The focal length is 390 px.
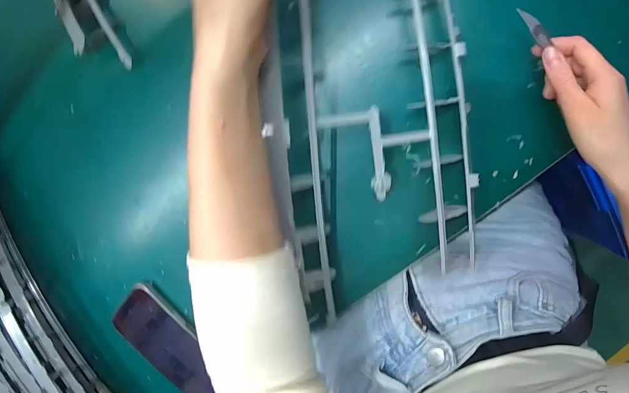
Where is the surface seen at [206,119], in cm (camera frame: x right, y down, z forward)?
(-6.0, -4.1, 20.2)

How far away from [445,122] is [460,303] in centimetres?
15.8

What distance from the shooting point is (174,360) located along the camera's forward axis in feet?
1.21

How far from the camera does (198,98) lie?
200mm

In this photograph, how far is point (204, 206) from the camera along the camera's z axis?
21.5 cm

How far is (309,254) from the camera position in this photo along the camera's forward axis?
316 millimetres

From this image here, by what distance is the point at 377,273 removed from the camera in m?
0.34

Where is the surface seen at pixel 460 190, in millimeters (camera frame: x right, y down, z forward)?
(127, -6, 320)

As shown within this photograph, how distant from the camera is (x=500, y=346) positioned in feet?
0.90

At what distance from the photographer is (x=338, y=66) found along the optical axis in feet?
1.06

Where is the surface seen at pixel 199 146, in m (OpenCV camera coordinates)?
(-0.065, -0.028, 0.209)

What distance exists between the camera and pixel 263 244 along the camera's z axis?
0.23 meters

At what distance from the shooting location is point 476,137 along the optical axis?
314mm
